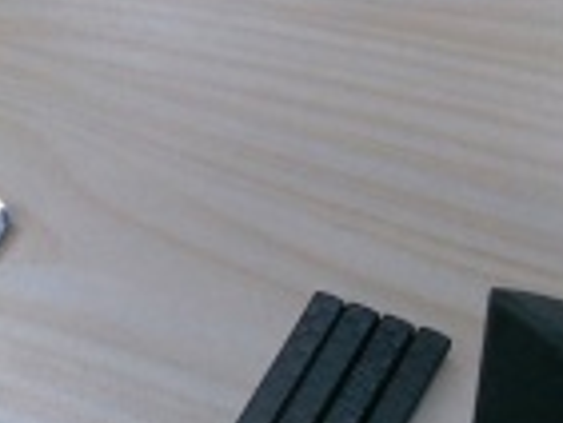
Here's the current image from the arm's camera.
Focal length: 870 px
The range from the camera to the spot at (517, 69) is 20.4 centimetres.
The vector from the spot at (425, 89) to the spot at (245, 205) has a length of 4.9 centimetres.
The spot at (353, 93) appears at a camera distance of 20.1 centimetres.
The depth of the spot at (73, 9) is 22.3 centimetres.
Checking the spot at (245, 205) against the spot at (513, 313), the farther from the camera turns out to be the spot at (245, 205).
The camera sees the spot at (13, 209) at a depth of 18.2 centimetres.
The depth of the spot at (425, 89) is 20.1 centimetres.
